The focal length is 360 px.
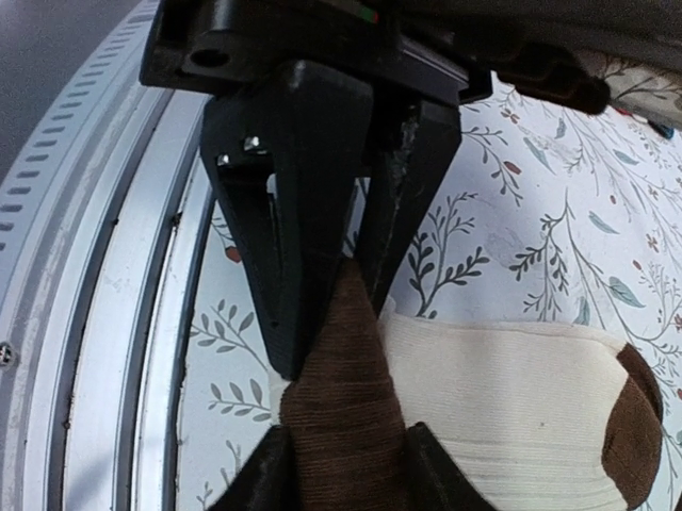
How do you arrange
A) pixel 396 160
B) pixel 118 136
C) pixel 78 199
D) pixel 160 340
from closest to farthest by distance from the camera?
pixel 396 160, pixel 160 340, pixel 78 199, pixel 118 136

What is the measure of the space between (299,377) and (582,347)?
0.428 feet

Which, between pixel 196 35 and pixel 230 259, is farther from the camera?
pixel 230 259

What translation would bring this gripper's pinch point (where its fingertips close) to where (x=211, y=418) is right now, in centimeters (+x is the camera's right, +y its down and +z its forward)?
(-4.5, 0.3, 1.3)

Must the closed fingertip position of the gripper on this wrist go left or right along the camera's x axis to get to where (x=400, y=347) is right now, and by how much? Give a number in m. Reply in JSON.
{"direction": "right", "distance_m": 0.020}

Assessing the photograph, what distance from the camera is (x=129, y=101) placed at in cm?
17.3

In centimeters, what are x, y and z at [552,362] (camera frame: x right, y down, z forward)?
(9.0, 4.7, 13.3)

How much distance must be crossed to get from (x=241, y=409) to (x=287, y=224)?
0.230ft

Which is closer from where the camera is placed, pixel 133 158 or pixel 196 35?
pixel 196 35

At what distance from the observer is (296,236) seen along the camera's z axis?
0.252 ft

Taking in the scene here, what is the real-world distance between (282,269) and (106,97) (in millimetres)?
184

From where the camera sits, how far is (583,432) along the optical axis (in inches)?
4.64

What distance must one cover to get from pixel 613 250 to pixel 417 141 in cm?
16.6

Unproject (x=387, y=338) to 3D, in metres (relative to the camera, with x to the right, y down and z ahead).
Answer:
(0.016, 0.031, 0.130)

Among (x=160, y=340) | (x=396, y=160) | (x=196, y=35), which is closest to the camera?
(x=196, y=35)

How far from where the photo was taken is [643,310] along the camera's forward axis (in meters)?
0.154

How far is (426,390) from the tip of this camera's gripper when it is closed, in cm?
4.1

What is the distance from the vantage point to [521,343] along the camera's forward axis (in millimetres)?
135

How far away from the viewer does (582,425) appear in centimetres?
12.0

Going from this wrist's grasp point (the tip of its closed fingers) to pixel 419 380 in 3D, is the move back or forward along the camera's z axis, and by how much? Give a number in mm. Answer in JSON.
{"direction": "forward", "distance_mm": 30}

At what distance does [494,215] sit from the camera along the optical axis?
0.167 meters

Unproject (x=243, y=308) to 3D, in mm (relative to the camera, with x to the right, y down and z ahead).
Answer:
(-36, 20, 128)

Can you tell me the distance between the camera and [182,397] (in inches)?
4.27

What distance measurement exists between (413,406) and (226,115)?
11.1cm

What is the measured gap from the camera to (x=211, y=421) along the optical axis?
10.7 cm

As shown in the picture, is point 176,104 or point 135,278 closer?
point 135,278

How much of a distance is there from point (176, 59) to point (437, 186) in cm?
7.3
